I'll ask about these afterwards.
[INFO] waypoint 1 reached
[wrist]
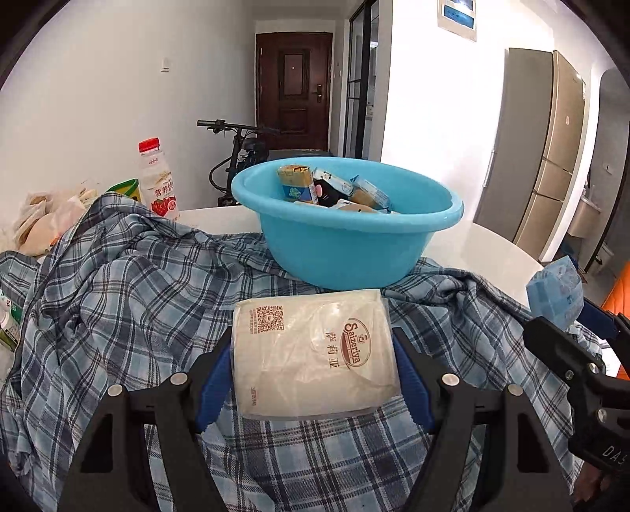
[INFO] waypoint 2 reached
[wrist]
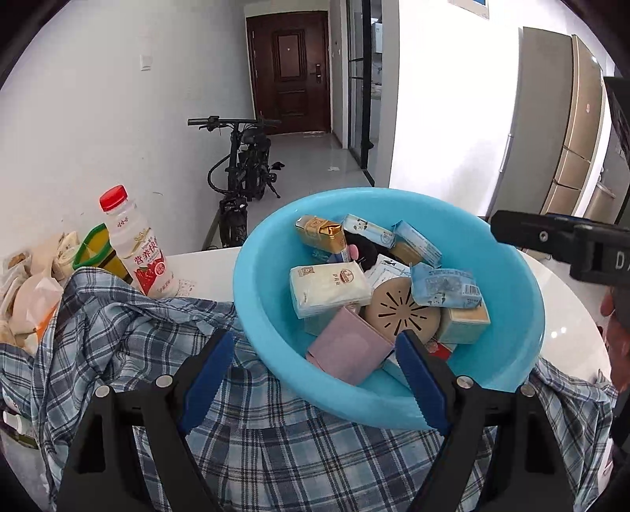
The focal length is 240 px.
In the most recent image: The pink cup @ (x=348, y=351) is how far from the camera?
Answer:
Approx. 21.2 centimeters.
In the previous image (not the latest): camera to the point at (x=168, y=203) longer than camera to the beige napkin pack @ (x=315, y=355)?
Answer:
Yes.
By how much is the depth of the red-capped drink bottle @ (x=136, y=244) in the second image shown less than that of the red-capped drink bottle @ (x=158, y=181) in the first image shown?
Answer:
6.6 centimeters.
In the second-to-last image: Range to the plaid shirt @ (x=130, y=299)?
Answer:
Approx. 20.6 centimeters.
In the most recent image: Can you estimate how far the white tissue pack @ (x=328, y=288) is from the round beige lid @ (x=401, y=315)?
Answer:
Approx. 7.9 centimeters.
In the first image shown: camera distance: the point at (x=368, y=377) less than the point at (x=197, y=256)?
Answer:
Yes.
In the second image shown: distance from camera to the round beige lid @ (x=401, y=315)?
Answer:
Approx. 23.0 centimeters.
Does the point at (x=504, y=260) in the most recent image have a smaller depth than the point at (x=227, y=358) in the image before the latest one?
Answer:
No.
